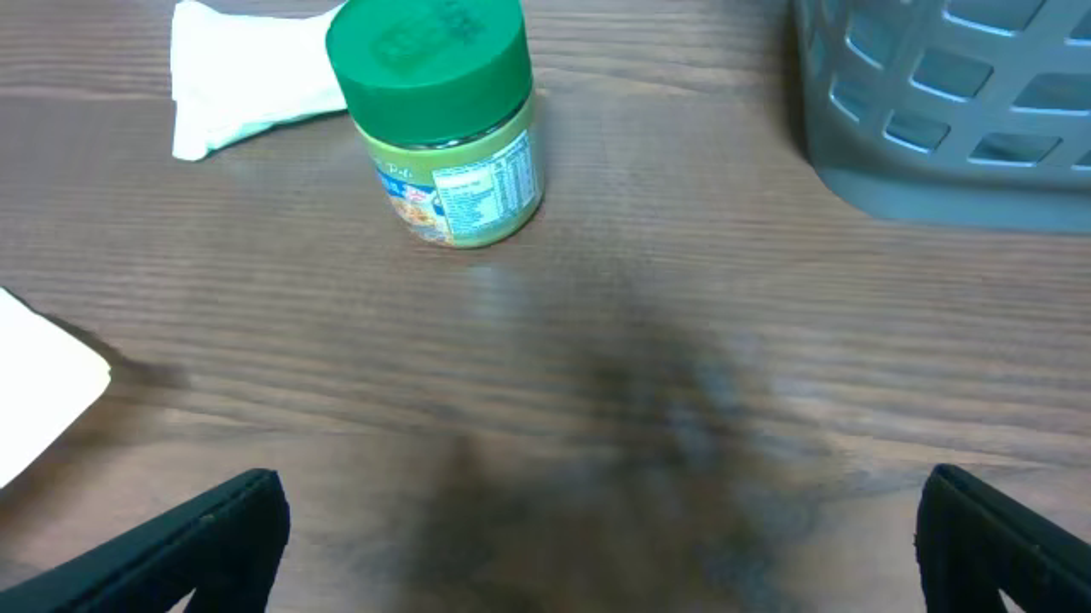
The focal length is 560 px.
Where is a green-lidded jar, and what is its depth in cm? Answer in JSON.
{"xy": [430, 58], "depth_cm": 17.5}
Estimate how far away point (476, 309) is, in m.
0.22
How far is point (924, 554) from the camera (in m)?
0.09
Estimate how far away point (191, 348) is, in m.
0.22
